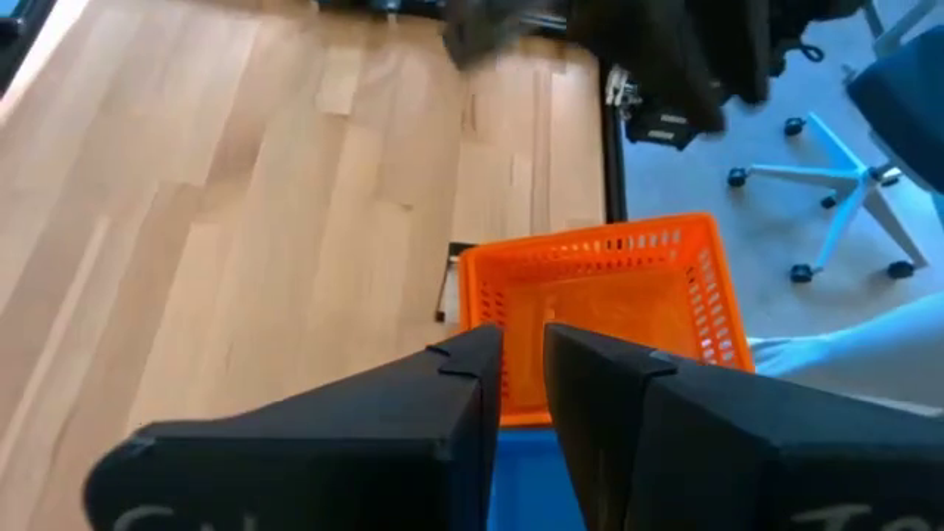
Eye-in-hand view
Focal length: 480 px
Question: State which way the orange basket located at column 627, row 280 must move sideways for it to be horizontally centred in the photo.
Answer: Left.

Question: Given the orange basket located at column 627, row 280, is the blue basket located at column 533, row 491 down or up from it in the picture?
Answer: Down.

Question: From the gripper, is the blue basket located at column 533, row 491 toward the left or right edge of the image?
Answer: Right.

